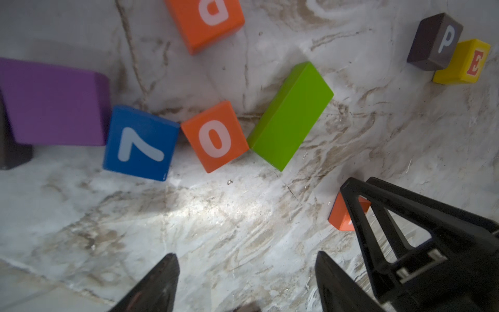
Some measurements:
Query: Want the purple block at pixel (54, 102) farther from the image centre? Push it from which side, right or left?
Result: right
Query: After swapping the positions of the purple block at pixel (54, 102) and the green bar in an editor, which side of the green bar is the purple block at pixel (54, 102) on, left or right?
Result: right
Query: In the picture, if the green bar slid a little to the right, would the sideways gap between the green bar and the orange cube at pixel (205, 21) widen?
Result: yes
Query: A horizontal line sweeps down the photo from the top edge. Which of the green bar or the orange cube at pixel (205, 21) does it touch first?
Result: the orange cube
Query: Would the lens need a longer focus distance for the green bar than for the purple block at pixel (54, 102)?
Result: yes
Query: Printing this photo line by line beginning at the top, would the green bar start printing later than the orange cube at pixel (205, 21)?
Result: yes
